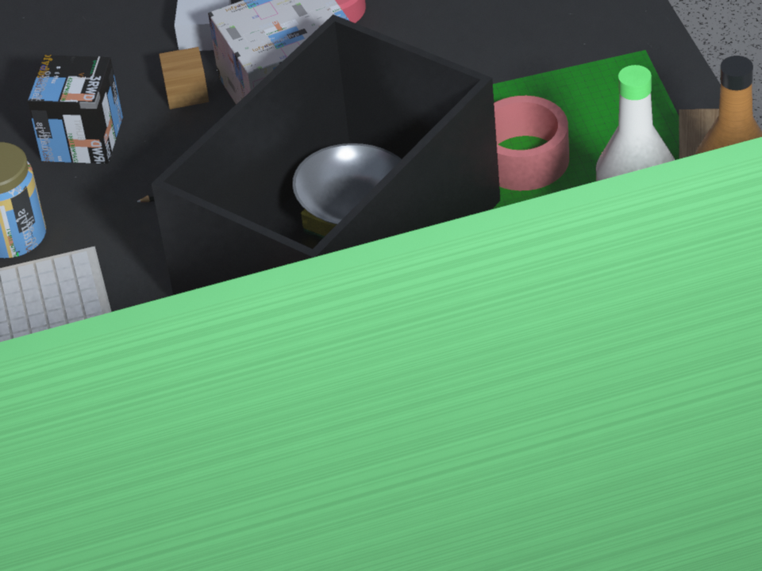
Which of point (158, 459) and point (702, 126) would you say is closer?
point (158, 459)

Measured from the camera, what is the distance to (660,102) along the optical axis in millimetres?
2811

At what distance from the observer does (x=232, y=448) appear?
6.841 ft

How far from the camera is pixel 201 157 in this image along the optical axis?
2.574 m

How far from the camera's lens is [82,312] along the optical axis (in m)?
2.632

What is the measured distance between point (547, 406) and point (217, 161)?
1.897ft

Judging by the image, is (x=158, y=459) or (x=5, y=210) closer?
(x=158, y=459)

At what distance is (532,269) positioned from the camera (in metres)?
2.047

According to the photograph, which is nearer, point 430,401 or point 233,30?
point 430,401

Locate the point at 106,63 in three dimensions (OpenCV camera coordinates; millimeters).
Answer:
(-296, -239, 2795)

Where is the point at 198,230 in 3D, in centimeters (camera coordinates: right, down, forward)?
(-17.8, -5.4, 253.4)

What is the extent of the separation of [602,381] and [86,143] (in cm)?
84.0

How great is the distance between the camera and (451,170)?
8.544 feet

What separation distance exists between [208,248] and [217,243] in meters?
0.019

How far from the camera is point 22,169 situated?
8.729 feet

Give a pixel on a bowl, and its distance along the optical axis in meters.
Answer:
[340, 178], 2.707 meters

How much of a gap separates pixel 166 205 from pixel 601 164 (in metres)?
0.429

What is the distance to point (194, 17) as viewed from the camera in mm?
2918

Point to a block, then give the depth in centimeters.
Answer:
(184,78), 284.3 centimeters
